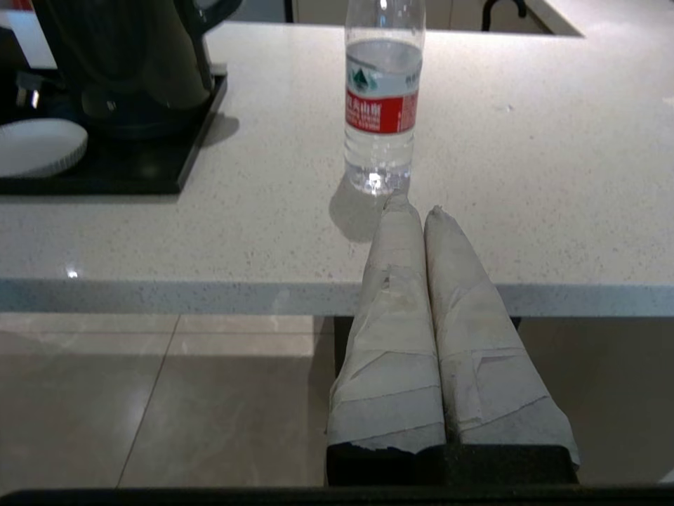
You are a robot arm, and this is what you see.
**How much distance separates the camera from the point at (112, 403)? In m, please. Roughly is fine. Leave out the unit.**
1.22

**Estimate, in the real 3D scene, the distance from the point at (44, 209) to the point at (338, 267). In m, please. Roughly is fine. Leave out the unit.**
0.25

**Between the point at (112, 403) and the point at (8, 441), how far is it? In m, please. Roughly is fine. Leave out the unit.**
0.23

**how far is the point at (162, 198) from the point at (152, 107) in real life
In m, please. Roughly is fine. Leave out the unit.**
0.11

